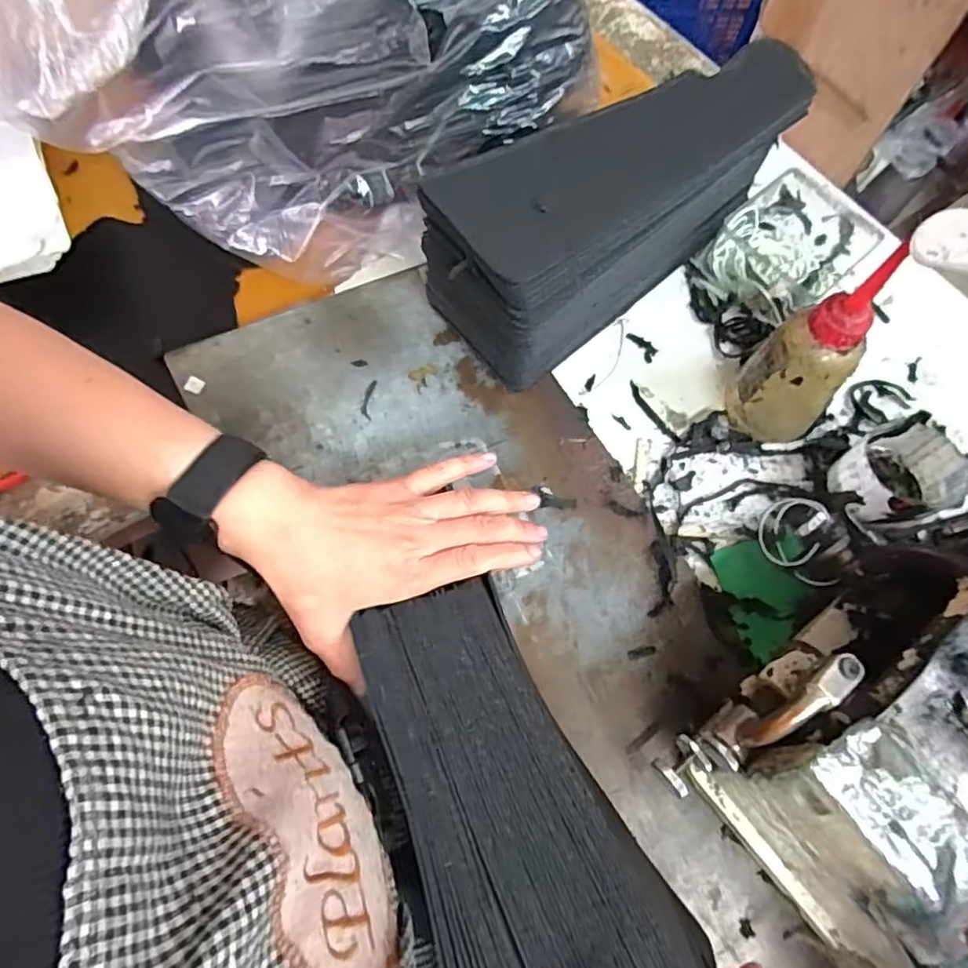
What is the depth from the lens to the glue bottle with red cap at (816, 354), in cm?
41.6
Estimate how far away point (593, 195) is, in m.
0.411
